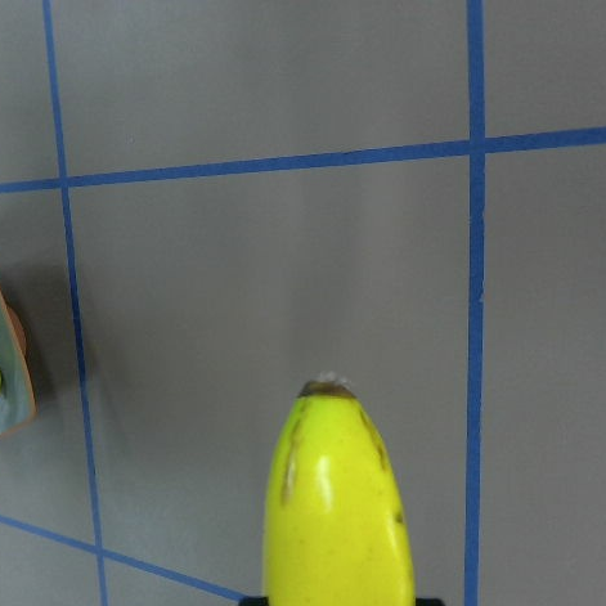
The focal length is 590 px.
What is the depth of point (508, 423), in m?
0.416
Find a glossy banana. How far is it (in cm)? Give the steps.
Location: (340, 514)
Opposite edges: (266, 499), (400, 499)
Apparent size = 400 - 266 = 134 px
Physical size: about 3.4 cm
Depth = focal length * physical size / apparent size = 590 * 3.4 / 134 = 15.0 cm
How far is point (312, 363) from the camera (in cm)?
48.5
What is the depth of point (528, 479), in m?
0.415
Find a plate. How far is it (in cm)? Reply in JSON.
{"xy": [7, 355], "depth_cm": 60.9}
